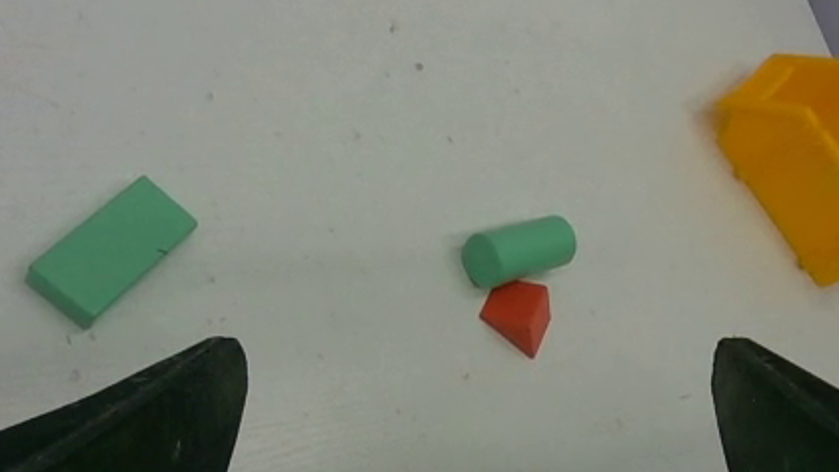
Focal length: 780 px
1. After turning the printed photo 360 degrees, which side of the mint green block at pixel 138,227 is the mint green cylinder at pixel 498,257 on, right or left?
right
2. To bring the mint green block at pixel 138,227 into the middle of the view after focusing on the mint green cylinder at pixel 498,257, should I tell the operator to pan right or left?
left
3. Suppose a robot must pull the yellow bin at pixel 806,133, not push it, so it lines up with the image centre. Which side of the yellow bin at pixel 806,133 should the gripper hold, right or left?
left
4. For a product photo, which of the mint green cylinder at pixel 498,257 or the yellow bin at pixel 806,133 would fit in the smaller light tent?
the mint green cylinder
